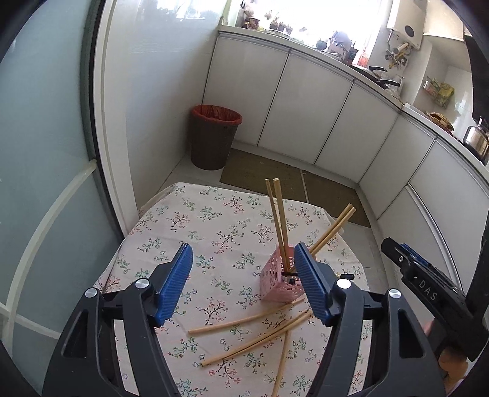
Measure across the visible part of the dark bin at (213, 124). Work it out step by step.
True size: about 23.2 cm
Edge pixels: (189, 128), (231, 145)
Size in pixels = sqrt((231 - 189)^2 + (145 - 128)^2) = 45 px
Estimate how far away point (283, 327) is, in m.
0.291
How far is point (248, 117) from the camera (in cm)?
105.6
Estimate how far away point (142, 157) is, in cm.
56.6
